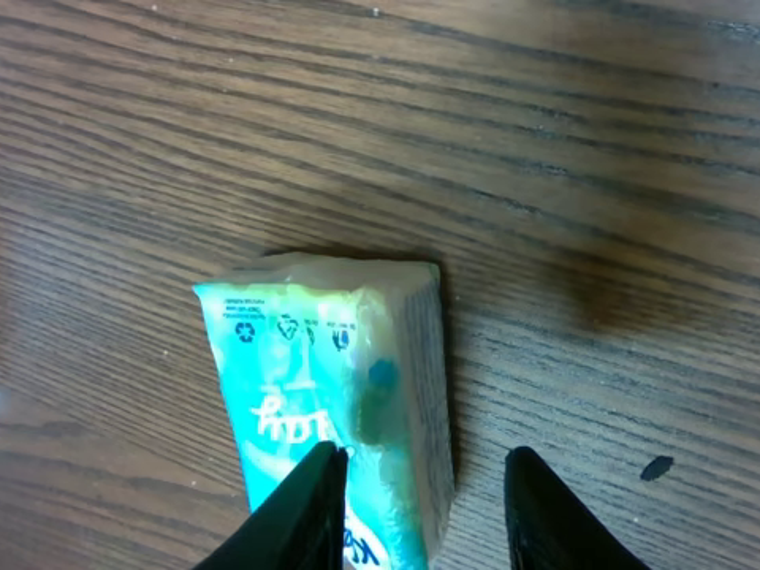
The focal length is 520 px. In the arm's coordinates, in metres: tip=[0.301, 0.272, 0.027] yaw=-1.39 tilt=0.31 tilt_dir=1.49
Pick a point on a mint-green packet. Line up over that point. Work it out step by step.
Mint-green packet: pixel (323, 323)
Spot straight below the gripper: (480, 378)
Gap right in the picture ≈ -0.026 m
Gap up in the picture ≈ 0.023 m
Picture right, in the arm's axes = (cos(yaw), sin(yaw)) = (cos(-1.39), sin(-1.39)) = (0.180, -0.984)
Picture up, in the arm's axes = (-sin(yaw), cos(yaw)) = (0.984, 0.180)
Move = gap right × picture right + gap up × picture up = -0.026 × (0.180, -0.984) + 0.023 × (0.984, 0.180) = (0.018, 0.030) m
New position = tip + move = (0.301, 0.272) + (0.018, 0.030) = (0.319, 0.302) m
Length of the move = √(0.018² + 0.030²) = 0.035 m
Lined up to begin with (within 0.02 m)? 0.035 ≥ 0.02, so no
